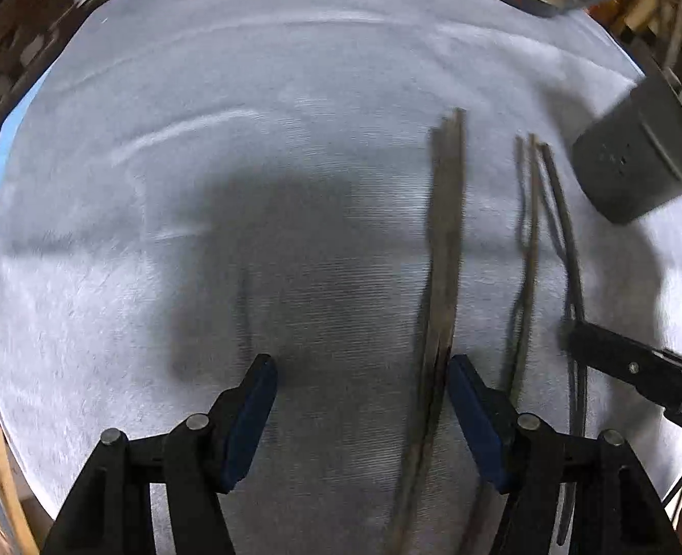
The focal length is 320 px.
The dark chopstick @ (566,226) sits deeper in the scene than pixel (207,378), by 2.3 cm.
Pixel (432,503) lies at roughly 10.9 cm from the camera.
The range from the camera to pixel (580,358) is 11.7 cm.
